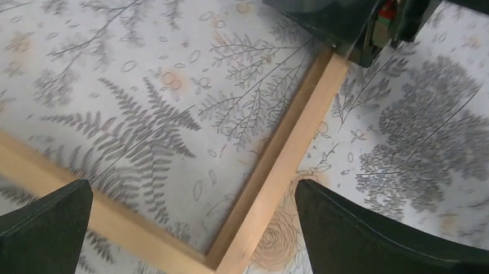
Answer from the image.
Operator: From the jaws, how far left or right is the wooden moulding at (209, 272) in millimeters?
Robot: right by 7 mm
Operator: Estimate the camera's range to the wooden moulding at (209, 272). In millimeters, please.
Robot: about 201 mm
